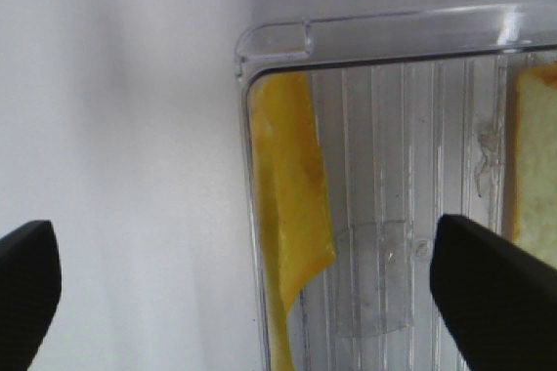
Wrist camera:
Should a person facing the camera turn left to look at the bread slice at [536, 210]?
Yes
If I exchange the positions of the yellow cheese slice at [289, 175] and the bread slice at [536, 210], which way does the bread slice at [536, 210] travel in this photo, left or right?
Left
